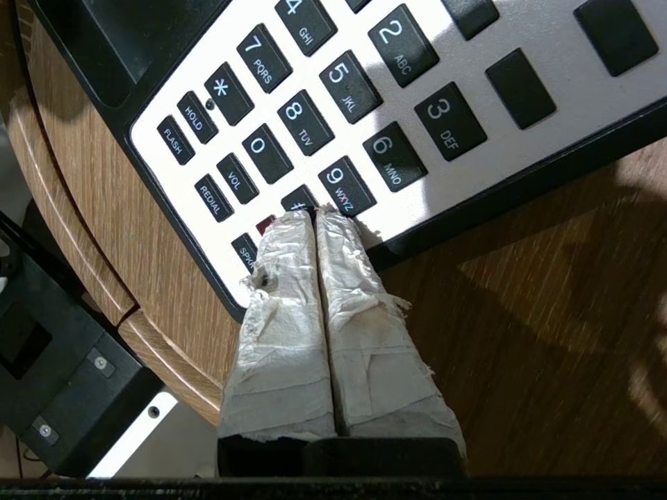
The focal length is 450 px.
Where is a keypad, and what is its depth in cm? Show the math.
Pixel: (301, 117)
Edges: (290, 99), (320, 147)
Size in pixels = √((320 - 290)² + (147 - 99)²) = 57 px
Actual size ≈ 1.5 cm
Distance = focal length × actual size / size in pixels = 450 × 1.5 / 57 = 11.8 cm
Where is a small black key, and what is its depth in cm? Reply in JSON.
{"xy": [399, 40], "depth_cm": 10.3}
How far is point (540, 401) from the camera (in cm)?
15.6
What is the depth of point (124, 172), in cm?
20.3
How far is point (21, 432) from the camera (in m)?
0.428
